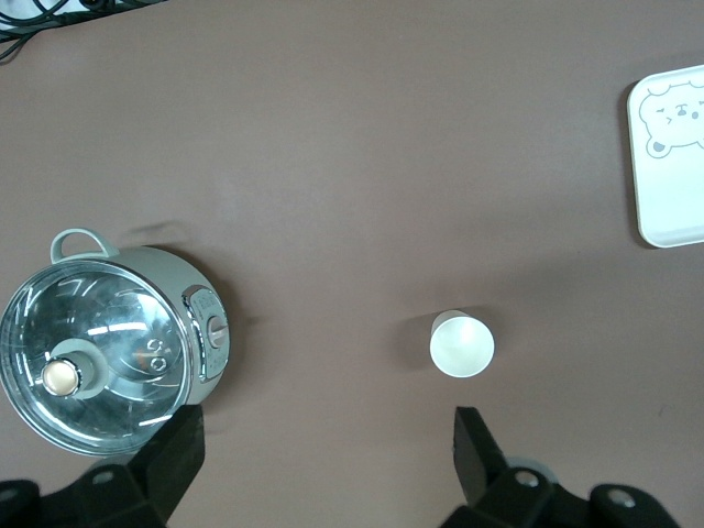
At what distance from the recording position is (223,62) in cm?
57.5

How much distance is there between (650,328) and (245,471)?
62.2 cm

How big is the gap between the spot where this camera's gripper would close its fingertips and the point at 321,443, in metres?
0.514

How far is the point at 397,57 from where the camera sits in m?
0.560

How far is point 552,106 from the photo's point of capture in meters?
0.554

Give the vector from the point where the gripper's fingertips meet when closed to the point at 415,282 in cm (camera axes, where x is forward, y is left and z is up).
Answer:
(43.2, -9.4, 4.4)

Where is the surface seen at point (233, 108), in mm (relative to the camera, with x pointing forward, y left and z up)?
(582, 167, 220)

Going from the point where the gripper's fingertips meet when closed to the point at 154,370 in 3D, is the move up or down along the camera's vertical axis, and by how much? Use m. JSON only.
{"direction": "down", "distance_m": 0.073}

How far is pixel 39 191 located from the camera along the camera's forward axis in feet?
2.022

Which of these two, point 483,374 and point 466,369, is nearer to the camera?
point 466,369

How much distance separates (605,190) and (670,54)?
0.600ft

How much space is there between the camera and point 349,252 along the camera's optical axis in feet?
1.959

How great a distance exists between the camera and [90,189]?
61.1 centimetres

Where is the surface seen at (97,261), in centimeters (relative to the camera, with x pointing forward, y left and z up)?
(48.3, 29.5, 0.9)

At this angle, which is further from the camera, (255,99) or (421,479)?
(421,479)

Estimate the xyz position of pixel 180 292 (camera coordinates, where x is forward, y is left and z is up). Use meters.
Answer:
(0.516, 0.212, -0.028)

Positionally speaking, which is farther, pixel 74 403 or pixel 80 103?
pixel 80 103

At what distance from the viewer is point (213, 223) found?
0.605 meters

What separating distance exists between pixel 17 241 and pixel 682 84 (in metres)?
0.943

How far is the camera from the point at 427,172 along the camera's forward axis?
576 mm

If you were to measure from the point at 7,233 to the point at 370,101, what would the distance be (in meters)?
0.567

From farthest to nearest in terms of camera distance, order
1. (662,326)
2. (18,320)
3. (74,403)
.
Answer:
(662,326) → (74,403) → (18,320)

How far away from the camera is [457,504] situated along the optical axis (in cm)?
63.3

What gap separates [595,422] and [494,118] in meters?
0.450

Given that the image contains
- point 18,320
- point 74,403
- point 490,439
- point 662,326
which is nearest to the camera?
point 490,439

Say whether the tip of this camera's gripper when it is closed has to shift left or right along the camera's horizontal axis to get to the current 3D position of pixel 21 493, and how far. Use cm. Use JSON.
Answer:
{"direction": "left", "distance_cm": 6.9}

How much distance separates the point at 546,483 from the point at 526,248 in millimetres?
515
